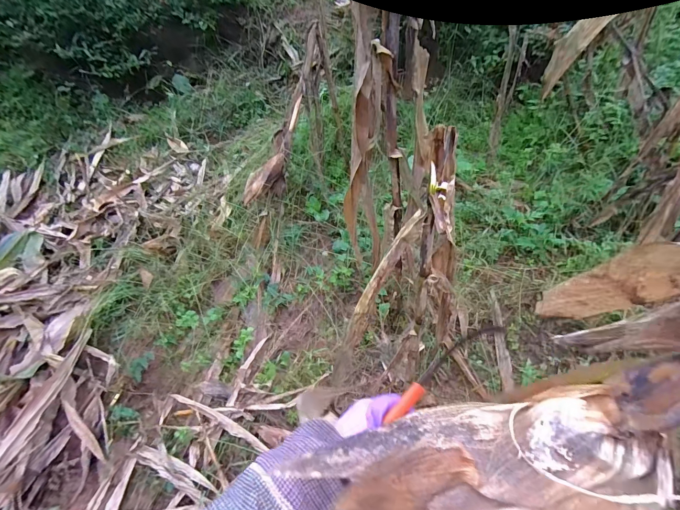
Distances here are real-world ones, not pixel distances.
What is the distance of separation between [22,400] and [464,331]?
5.463 feet

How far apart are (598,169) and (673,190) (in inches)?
35.59

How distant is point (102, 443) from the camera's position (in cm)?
126.5

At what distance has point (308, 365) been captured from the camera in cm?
126.8

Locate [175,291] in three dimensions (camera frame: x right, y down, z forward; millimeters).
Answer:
(-714, 158, 1511)

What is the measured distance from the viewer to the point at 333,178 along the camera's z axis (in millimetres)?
1974

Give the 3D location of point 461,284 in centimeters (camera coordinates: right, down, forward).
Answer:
(49.2, 12.0, 140.9)

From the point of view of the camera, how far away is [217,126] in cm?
237.3

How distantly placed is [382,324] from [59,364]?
126.7 centimetres

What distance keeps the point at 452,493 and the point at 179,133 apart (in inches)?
100.91

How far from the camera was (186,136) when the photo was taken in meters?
2.30

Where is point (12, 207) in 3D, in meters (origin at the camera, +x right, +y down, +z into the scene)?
(-1.952, -0.286, 2.074)

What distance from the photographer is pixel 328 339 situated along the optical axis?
136.9 cm

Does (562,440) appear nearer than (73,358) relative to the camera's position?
Yes

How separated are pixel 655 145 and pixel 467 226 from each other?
0.70m

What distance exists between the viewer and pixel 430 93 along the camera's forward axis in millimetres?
2064

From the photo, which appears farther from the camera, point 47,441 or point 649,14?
point 649,14

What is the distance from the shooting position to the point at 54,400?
1.32 meters

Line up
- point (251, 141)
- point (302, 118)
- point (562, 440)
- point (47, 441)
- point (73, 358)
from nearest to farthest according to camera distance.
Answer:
1. point (562, 440)
2. point (47, 441)
3. point (73, 358)
4. point (302, 118)
5. point (251, 141)

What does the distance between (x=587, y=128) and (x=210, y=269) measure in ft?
6.03

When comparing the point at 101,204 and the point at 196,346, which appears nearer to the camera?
the point at 196,346

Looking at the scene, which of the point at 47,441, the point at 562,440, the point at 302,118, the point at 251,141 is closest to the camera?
the point at 562,440

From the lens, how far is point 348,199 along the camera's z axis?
3.580ft
